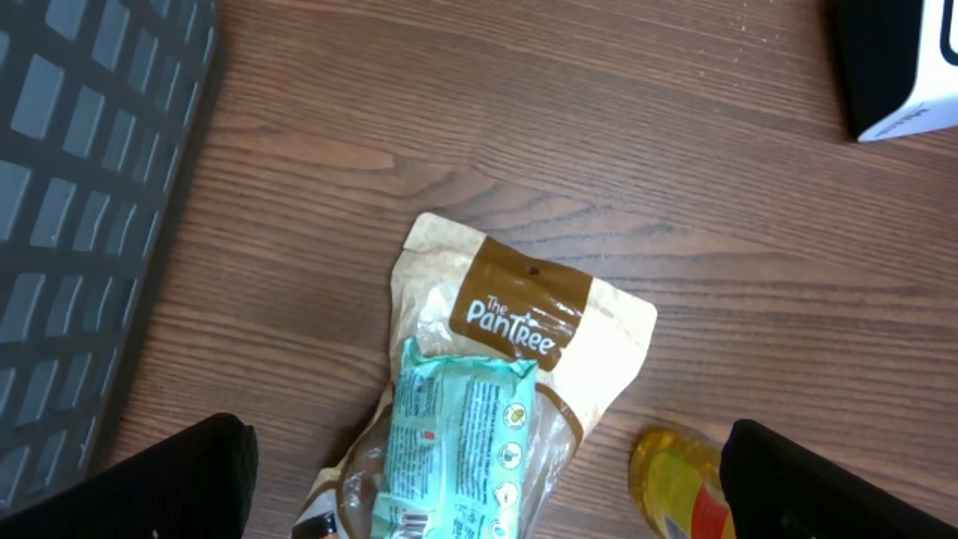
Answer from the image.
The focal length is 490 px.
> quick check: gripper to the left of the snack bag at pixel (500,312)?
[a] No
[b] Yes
b
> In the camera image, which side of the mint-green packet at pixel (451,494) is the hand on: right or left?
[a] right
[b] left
a
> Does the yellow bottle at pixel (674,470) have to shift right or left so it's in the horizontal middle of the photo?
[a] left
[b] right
a
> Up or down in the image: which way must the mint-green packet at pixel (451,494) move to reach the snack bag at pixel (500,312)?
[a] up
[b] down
a
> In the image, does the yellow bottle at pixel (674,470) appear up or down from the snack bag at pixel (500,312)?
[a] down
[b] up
a
